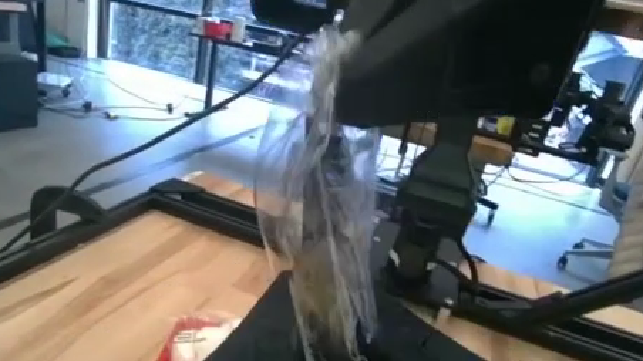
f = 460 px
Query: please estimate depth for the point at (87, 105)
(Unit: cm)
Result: That's 393.5 cm.
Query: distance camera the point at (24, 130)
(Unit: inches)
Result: 127.5 in from the camera.
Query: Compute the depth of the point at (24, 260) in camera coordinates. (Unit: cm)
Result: It's 44.8 cm away.
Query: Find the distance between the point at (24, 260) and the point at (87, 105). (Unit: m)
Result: approx 3.972 m
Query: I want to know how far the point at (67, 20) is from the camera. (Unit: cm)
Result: Depth: 458.3 cm.
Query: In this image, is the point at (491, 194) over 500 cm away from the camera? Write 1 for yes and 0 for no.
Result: 0
